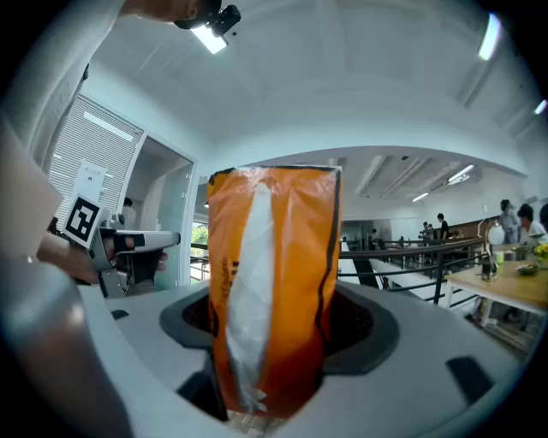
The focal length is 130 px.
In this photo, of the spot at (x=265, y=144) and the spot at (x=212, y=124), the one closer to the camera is the spot at (x=265, y=144).
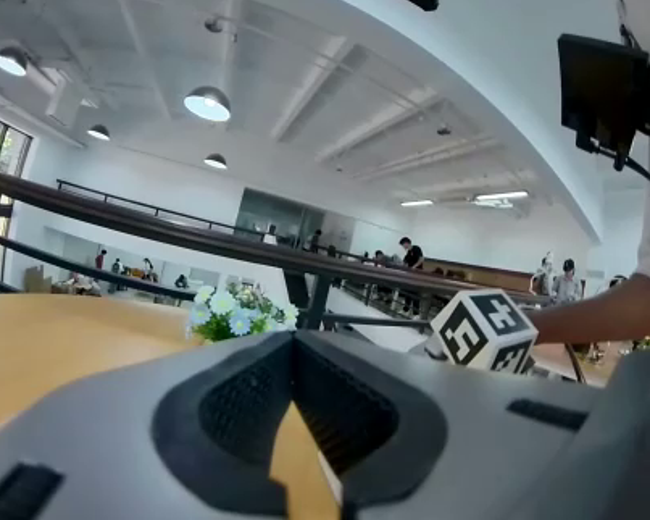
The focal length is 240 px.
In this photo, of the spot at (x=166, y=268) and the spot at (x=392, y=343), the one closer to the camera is the spot at (x=392, y=343).
